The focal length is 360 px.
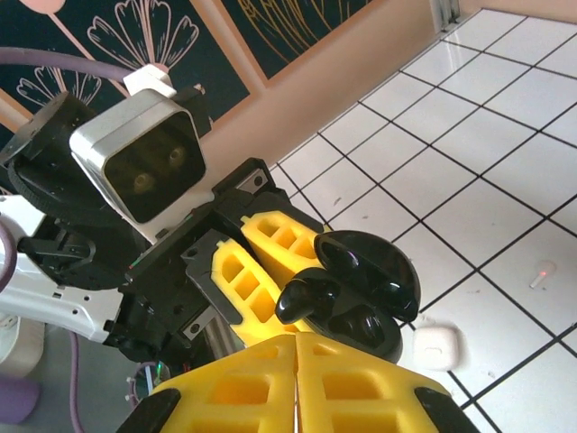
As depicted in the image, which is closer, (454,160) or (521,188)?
(521,188)

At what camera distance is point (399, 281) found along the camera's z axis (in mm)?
117

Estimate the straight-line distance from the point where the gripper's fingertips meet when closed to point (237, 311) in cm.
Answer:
5.4

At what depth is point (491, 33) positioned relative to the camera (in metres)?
0.63

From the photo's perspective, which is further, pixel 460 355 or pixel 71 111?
pixel 460 355

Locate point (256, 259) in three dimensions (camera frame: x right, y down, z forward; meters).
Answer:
(-0.015, 0.019, 0.174)

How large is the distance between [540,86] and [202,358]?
63.3 centimetres

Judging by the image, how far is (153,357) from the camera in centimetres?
45.0

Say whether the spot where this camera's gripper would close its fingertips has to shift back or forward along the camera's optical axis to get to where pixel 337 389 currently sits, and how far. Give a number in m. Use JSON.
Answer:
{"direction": "back", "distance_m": 0.022}

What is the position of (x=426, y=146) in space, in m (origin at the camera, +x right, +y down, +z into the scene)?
(0.216, -0.115, 0.553)

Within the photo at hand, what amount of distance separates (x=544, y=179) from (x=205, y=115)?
446 millimetres

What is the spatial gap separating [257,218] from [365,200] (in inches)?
15.81

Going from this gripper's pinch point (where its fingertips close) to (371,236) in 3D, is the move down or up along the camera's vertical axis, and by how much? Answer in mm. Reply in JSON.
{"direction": "up", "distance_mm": 28}

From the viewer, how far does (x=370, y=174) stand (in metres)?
0.57

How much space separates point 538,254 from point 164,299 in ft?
1.31

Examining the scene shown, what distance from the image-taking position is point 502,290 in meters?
0.39

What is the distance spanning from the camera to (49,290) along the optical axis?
0.39 m

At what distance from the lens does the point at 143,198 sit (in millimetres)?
145

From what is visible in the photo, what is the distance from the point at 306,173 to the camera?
0.65m

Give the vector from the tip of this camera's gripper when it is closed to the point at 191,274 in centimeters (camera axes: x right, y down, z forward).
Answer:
(-4.4, -1.1, 6.2)

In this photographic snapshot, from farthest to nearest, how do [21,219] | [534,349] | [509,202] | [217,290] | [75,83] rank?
[75,83]
[509,202]
[534,349]
[21,219]
[217,290]

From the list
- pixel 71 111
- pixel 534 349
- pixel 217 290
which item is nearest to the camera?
pixel 217 290

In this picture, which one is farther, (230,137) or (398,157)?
(230,137)

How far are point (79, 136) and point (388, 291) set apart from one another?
124 mm

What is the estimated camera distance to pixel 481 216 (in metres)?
0.45

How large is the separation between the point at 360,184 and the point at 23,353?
68.5cm

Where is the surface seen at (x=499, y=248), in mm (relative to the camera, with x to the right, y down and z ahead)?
(246, 33, 413)
